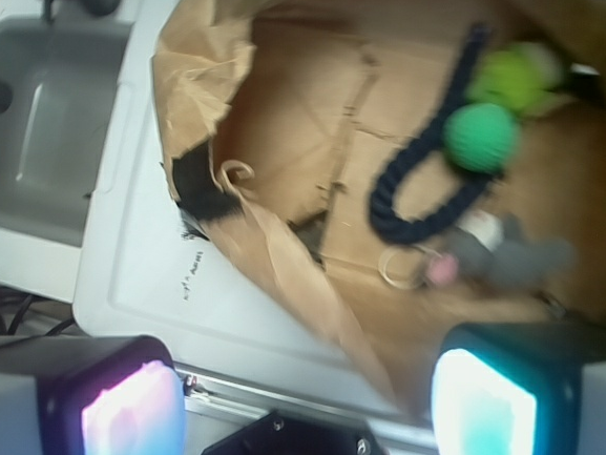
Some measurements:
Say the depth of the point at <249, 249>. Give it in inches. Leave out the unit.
5.1
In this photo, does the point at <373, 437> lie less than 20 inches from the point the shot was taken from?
yes
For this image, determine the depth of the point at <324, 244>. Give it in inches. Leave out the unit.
9.3
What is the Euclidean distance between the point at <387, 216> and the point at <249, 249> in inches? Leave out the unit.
4.7
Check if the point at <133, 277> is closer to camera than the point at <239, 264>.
no
